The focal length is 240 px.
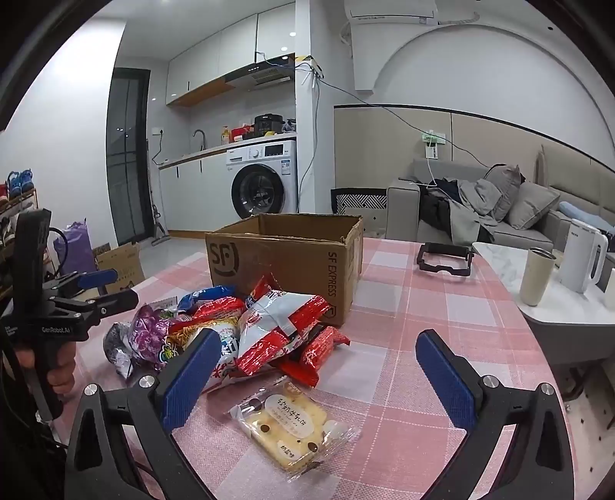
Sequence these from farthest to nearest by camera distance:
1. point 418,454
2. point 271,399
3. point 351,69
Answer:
point 351,69 → point 271,399 → point 418,454

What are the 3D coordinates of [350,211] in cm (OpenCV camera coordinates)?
(39.0, -66.2, 276.9)

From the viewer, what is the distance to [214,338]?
101mm

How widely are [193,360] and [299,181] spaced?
2339 mm

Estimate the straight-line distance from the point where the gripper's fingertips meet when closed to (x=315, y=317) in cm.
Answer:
8.9

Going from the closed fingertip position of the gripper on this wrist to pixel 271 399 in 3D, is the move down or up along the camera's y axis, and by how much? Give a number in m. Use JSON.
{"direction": "down", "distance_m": 0.091}

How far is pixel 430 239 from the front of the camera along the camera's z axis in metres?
1.606

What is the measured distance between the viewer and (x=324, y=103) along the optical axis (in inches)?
78.95

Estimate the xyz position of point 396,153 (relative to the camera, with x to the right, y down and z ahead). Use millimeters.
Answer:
(844, -1225, 2243)

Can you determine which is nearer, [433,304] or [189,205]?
[433,304]

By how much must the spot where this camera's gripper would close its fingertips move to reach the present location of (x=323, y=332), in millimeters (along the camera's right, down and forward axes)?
(6, 39, 136)

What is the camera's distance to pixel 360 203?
8.754 ft

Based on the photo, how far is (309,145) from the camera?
2041mm

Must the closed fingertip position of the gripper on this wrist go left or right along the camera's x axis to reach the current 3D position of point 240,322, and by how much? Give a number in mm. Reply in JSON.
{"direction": "left", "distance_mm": 81}

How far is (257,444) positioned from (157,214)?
334.1cm

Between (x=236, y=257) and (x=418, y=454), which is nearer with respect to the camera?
(x=418, y=454)

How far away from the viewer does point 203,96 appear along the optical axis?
2.198m

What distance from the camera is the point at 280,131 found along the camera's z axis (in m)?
2.201

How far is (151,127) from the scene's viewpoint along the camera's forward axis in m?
2.072

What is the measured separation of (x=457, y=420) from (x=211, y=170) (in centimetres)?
268.2

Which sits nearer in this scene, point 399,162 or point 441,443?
point 441,443

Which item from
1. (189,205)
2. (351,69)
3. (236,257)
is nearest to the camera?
(236,257)

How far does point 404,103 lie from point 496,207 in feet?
4.689

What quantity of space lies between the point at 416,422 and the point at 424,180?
237.7 cm

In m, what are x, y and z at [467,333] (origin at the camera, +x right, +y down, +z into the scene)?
(0.221, 0.098, 0.288)

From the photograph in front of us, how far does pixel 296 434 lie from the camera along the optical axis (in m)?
0.163

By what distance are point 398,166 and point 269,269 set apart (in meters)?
2.449
